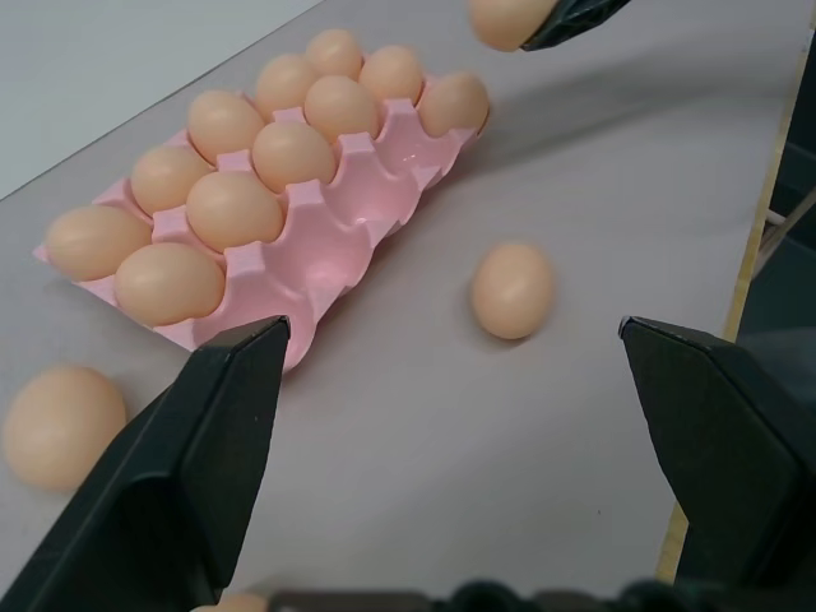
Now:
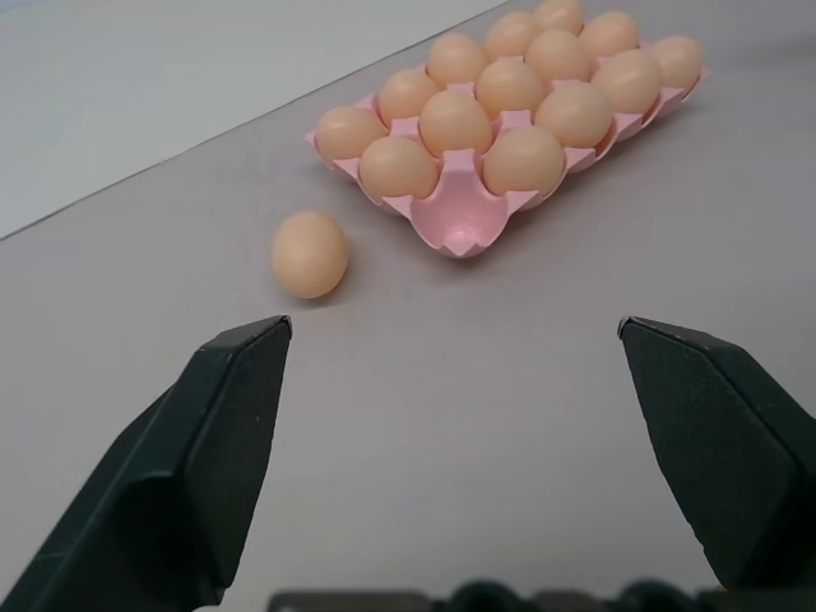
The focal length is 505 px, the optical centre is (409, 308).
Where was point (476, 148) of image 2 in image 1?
[263, 239]
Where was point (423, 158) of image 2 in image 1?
[200, 263]
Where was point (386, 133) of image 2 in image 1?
[148, 231]
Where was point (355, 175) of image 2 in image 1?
[111, 301]
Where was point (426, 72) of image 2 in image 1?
[188, 138]
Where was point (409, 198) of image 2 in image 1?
[189, 322]
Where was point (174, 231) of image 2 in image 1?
out of view
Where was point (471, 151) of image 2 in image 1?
[257, 244]
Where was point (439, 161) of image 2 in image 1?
[221, 258]
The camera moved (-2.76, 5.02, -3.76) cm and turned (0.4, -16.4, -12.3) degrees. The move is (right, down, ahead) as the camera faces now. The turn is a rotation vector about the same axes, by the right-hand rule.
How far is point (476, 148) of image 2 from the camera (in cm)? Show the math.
Match in image 1: (263, 239)
Lens distortion: small
Without the rotation = (263, 239) rotated by (-0.4, 16.4, 12.3) degrees = (427, 232)
Shift in y = 232 - 148 = 84 px
Pixels from centre = 232 - 308 = -76 px
Depth = (focal length · move down - pixels from centre · move ahead) / shift = (505 · 5.02 - (-76) · (-3.76)) / 84 = (2535.1 - 285.76) / 84 = 2249.34 / 84 = 26.8 cm
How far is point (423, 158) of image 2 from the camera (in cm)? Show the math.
Match in image 1: (200, 263)
Lens distortion: small
Without the rotation = (200, 263) rotated by (-0.4, 16.4, 12.3) degrees = (367, 244)
Shift in y = 244 - 158 = 86 px
Pixels from centre = 244 - 308 = -64 px
Depth = (focal length · move down - pixels from centre · move ahead) / shift = (505 · 5.02 - (-64) · (-3.76)) / 86 = (2535.1 - 240.64) / 86 = 2294.46 / 86 = 26.7 cm
